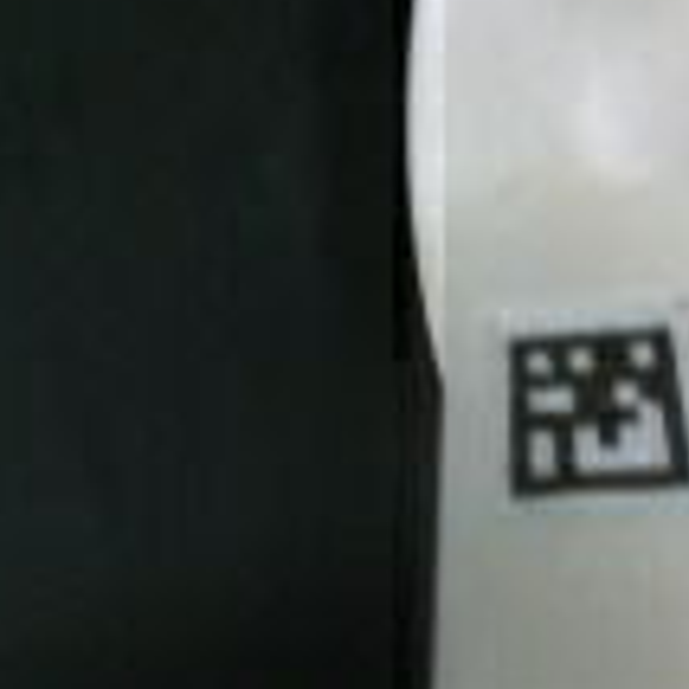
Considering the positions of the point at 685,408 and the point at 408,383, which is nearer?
the point at 685,408

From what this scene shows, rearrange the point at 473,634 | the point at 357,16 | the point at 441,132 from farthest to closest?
1. the point at 357,16
2. the point at 441,132
3. the point at 473,634

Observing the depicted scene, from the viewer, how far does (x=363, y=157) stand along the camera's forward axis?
180 millimetres

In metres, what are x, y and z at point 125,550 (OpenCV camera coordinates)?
(-0.040, 0.022, 0.192)

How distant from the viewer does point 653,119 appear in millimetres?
168

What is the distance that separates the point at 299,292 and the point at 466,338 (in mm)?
62

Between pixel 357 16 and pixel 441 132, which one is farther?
pixel 357 16

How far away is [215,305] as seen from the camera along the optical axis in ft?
0.607

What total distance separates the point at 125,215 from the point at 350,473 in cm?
4.7

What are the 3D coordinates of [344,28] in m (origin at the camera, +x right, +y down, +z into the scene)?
(0.000, -0.030, 0.177)

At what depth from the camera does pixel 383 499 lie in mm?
187

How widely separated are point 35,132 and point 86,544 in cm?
4.3

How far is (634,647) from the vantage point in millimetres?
91

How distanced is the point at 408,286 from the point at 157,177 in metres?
0.045

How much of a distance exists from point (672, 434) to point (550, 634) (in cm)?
2.4

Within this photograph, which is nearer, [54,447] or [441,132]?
[441,132]

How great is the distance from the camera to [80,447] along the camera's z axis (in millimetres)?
191

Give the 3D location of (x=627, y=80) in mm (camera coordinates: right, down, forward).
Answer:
(47, -25, 167)

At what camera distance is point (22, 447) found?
19.2 centimetres

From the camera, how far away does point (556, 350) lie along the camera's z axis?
120 millimetres

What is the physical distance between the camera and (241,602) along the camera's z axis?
0.192 meters

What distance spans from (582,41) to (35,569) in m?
0.113

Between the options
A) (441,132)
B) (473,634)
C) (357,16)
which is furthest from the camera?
(357,16)
